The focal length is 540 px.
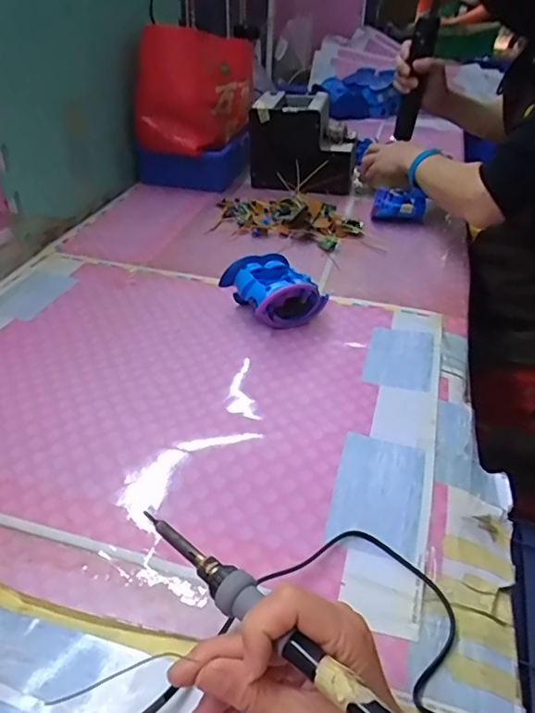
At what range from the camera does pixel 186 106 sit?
2.861 ft

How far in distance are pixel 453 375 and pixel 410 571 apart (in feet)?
0.778

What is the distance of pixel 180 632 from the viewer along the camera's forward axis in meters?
0.363

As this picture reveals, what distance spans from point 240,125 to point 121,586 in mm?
839

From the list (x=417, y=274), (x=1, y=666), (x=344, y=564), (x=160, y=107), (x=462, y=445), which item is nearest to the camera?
(x=1, y=666)

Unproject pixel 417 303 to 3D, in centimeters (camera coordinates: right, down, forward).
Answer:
(18.9, -6.7, 67.9)

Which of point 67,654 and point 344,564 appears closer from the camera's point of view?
point 67,654

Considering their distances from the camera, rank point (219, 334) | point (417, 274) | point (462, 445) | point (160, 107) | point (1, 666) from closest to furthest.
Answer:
point (1, 666), point (462, 445), point (219, 334), point (417, 274), point (160, 107)

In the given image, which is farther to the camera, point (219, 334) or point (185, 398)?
point (219, 334)

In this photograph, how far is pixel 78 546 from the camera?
417 mm

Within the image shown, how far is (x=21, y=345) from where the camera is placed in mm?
591

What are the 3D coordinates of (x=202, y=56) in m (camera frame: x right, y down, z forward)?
(-0.102, -0.470, 0.845)

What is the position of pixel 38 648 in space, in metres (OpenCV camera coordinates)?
(-0.150, 0.191, 0.353)

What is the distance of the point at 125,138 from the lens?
0.941 m

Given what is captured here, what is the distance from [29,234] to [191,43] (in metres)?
0.383

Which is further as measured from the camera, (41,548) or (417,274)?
(417,274)

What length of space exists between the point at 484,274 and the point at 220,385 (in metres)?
0.615

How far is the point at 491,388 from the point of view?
101.7 cm

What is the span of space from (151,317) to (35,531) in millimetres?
290

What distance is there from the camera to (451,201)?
28.29 inches

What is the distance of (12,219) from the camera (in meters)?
0.724

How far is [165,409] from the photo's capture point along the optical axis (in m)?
0.506

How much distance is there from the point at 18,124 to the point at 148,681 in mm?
657
